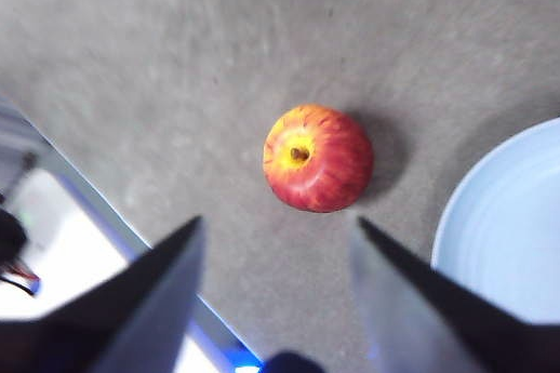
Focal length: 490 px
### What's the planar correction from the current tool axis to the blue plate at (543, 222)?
right: 16.0 cm / down: 8.6 cm

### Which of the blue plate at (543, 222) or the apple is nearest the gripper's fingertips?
the apple

